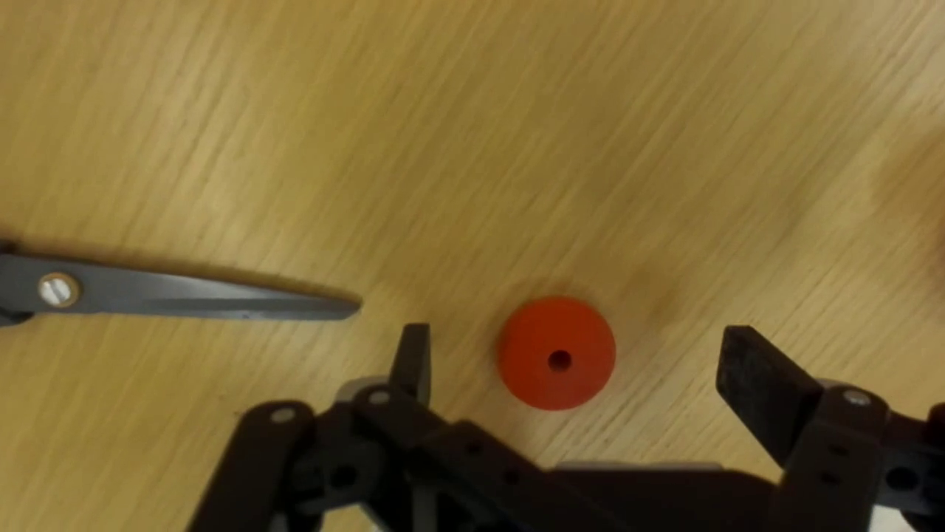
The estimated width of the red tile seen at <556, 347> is 37 mm.
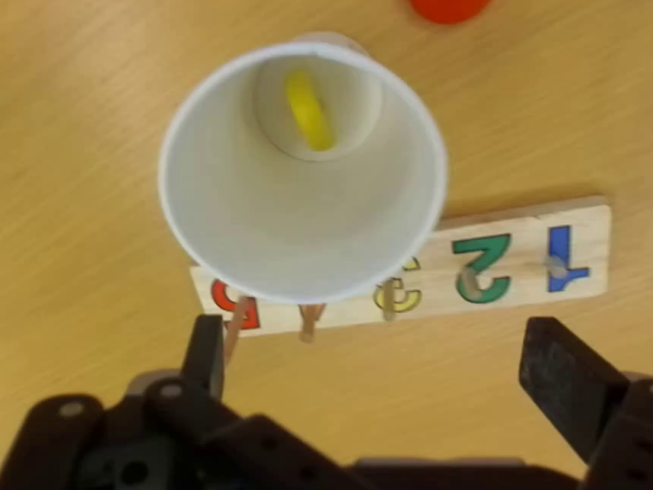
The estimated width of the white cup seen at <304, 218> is 85 mm.
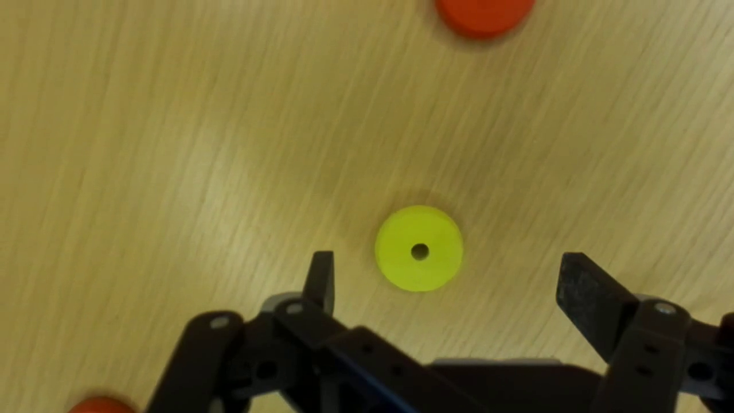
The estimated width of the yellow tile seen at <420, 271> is 36 mm.
